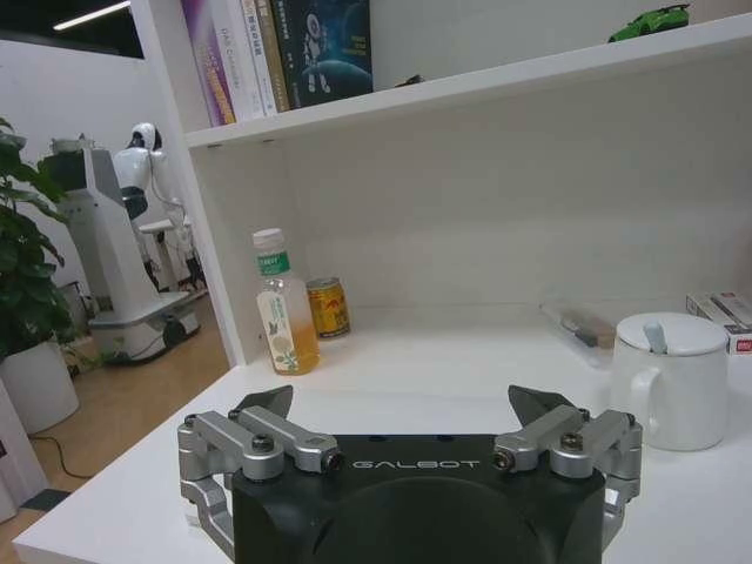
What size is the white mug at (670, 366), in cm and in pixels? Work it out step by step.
Actual size ≈ 12.1 cm
Edge pixels: (666, 449), (674, 313)
Size in pixels = √((674 - 666)² + (449 - 313)²) = 136 px
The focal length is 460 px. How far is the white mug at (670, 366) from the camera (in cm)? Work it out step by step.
Depth = focal length · actual size / size in pixels = 460 · 12.1 / 136 = 40.9 cm
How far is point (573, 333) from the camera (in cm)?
60.7
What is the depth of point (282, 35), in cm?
57.4
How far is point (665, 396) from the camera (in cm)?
37.9
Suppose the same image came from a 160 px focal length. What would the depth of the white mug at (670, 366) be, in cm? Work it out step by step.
Depth = focal length · actual size / size in pixels = 160 · 12.1 / 136 = 14.2 cm
